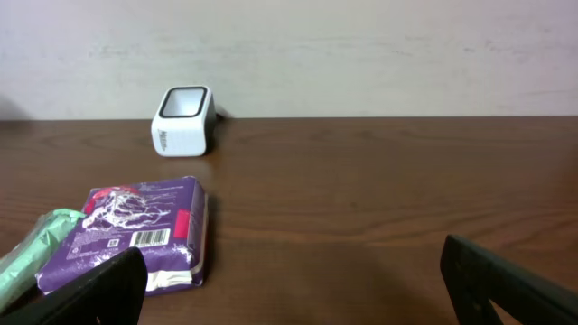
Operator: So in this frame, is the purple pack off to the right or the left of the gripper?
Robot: left
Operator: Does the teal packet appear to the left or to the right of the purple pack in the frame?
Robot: left
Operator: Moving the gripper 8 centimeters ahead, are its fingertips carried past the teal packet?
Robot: no
